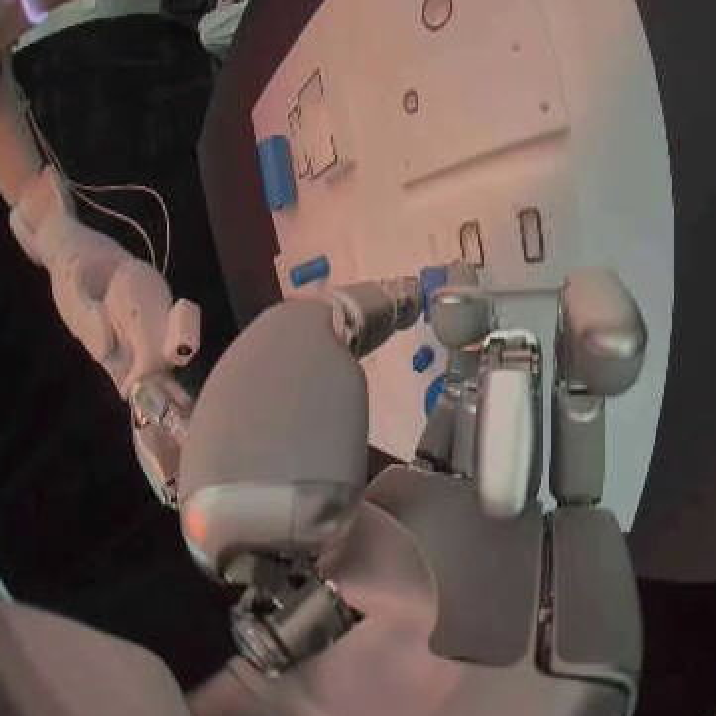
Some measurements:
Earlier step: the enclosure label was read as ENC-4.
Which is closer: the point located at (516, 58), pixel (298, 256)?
point located at (516, 58)

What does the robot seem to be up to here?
Picking up or placing blue pieces

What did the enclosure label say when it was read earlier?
ENC-4

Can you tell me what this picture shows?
A grey robotic hand reaches over a pale board with dark outlines and several blue pieces on it, while a white robot arm is visible to the left against a dark background.

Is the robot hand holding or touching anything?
Yes, it seems to have a small blue piece between its thumb and a finger.

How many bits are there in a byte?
Eight bits

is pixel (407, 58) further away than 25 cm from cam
no

